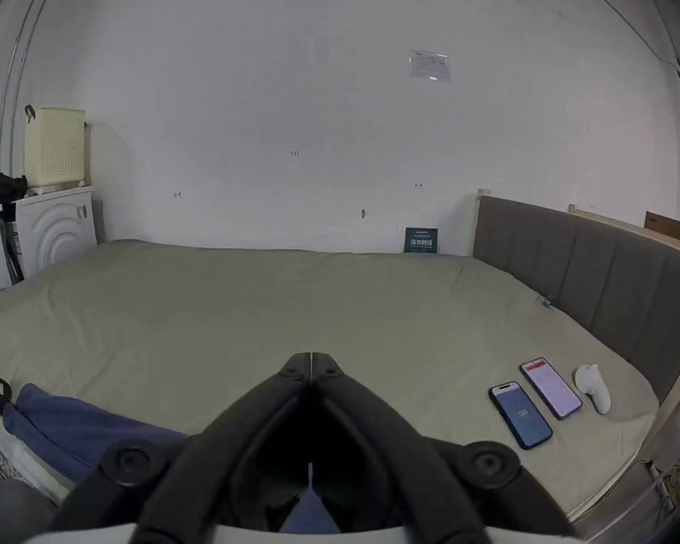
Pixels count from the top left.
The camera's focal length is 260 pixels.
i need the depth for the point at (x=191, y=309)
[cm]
around 61.2 cm
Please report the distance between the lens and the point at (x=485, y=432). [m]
around 0.333 m
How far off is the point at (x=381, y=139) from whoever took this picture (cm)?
around 111.5 cm
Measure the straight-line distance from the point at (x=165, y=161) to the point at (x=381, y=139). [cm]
around 113.2 cm
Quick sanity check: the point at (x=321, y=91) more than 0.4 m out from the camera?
yes
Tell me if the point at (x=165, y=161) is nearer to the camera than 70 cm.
no
